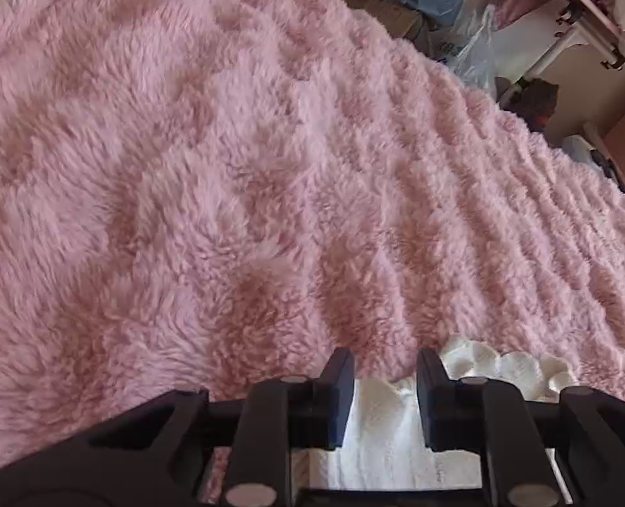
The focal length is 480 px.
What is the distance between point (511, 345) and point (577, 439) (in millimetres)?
269

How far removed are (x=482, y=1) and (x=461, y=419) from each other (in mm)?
1403

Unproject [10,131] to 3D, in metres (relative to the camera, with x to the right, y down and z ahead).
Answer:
(-0.159, -0.060, 0.208)

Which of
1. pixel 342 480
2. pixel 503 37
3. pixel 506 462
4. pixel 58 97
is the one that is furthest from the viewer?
pixel 503 37

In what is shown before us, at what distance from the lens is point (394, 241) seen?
337 mm

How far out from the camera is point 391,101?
1.616 ft

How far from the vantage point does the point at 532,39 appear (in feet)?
4.133

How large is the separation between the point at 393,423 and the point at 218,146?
18.9 centimetres

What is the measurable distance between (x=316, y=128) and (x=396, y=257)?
4.75 inches

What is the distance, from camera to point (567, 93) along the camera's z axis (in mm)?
1402

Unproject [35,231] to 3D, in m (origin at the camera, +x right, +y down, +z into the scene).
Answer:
(-0.128, -0.009, 0.193)

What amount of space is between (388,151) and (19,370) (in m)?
0.334

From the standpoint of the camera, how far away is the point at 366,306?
0.919ft

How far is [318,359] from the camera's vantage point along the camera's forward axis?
24.4 centimetres

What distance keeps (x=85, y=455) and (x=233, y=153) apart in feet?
0.793

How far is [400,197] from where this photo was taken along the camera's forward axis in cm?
37.2

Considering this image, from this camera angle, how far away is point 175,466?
0.073 metres

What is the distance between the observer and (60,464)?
6.5 centimetres

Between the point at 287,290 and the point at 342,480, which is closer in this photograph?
the point at 342,480

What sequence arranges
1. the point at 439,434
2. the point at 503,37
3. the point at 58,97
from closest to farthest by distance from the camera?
the point at 439,434 → the point at 58,97 → the point at 503,37

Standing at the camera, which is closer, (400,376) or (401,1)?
(400,376)

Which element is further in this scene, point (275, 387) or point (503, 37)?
point (503, 37)

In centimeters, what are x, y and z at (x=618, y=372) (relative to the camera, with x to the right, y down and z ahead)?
(28.0, 11.5, 37.3)
